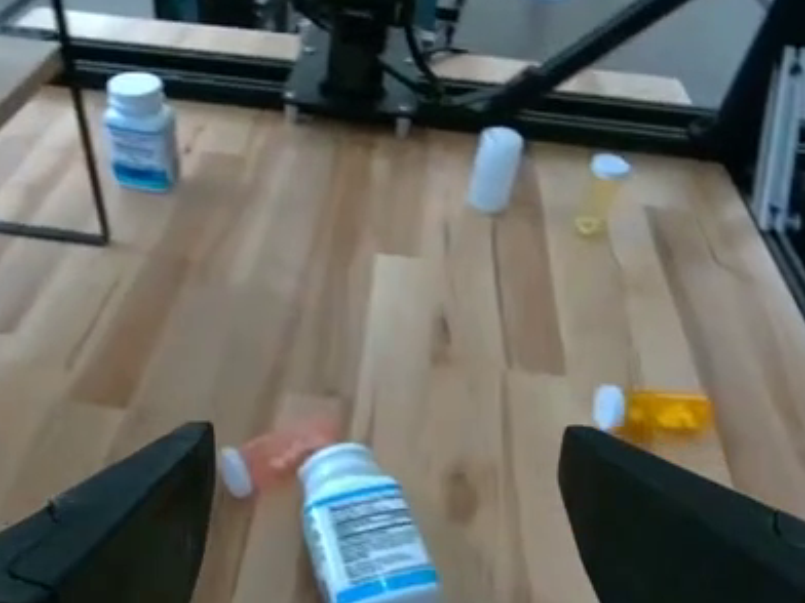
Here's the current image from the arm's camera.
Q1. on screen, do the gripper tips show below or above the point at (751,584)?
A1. above

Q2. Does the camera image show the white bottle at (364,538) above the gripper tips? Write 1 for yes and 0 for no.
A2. 0

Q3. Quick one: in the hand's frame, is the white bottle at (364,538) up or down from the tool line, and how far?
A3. 130 millimeters down

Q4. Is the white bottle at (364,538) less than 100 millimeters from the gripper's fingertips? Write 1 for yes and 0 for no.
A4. 0

